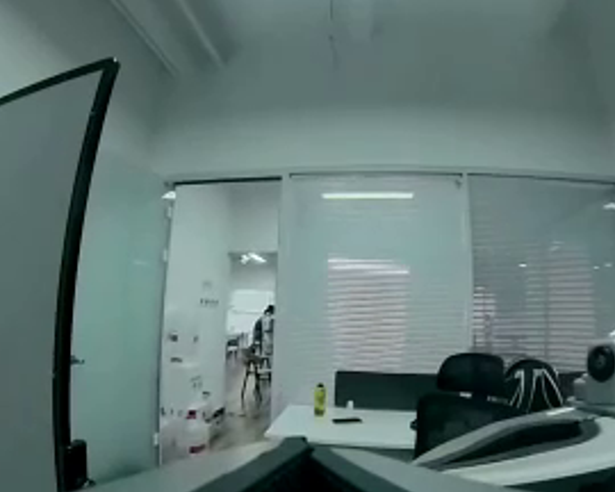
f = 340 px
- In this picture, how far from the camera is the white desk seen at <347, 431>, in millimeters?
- Roughly 1672 mm from the viewpoint.
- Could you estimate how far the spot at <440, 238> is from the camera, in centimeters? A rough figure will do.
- Estimated at 224 cm.
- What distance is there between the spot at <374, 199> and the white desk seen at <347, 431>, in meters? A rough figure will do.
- Close to 1.52 m.
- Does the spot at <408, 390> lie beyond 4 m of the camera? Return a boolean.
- False
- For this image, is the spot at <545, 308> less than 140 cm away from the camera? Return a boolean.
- False
